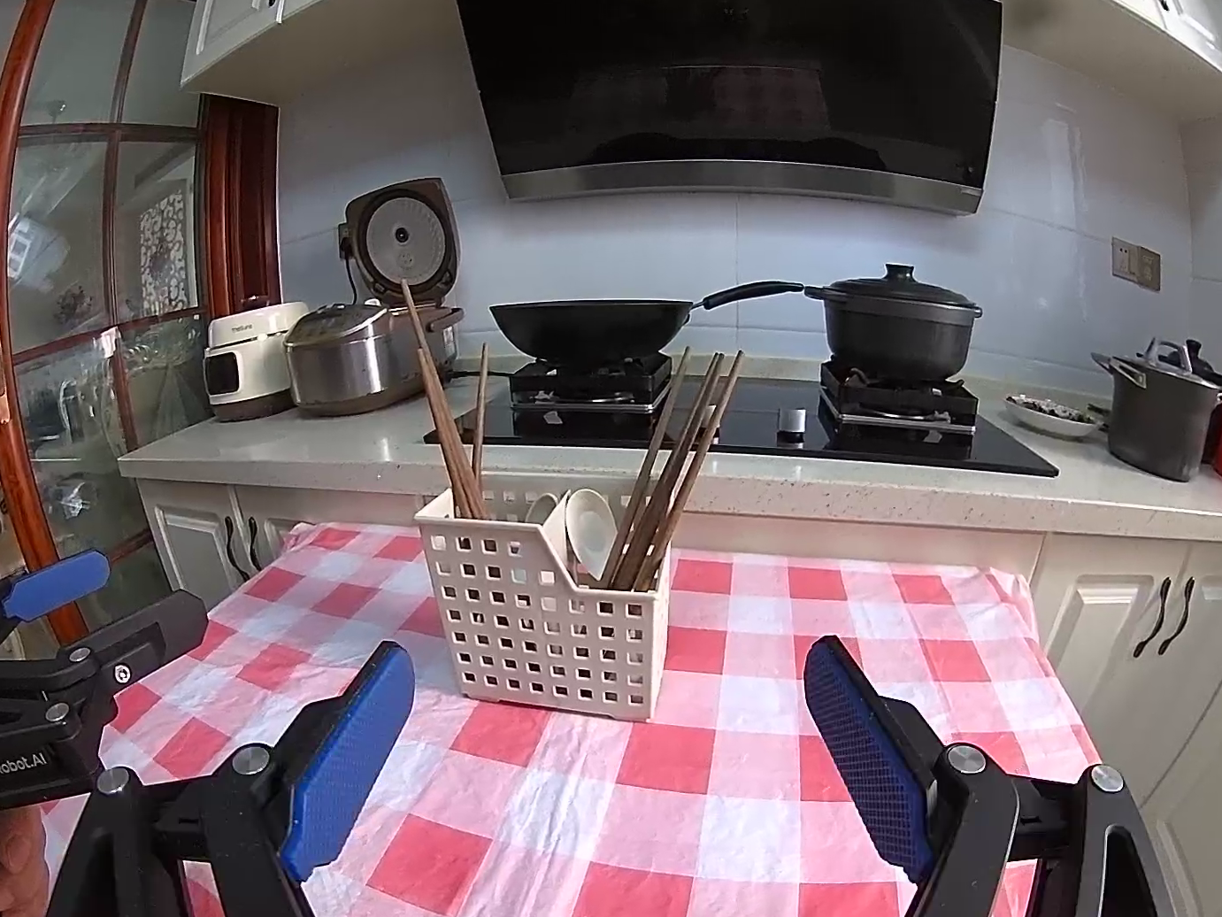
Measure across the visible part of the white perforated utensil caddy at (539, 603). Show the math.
True size: about 15.4 cm
Opposite edges: (533, 703), (547, 480)
Apparent size = sqrt((547 - 533)^2 + (703 - 480)^2) = 223 px
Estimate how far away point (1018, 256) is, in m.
0.802
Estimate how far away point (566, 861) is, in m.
0.247
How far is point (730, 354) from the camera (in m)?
1.036
